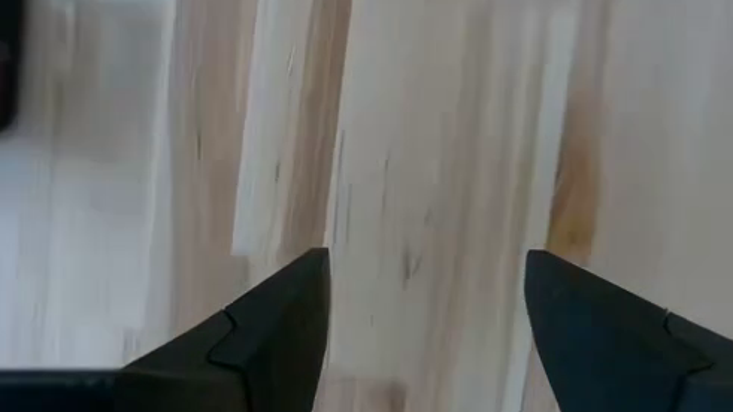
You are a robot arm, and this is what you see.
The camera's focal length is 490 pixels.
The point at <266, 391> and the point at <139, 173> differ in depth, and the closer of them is the point at <266, 391>.
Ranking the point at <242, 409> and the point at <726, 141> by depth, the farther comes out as the point at <726, 141>.
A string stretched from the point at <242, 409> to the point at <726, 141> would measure 178 mm.
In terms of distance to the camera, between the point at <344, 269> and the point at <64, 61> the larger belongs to the point at <64, 61>.
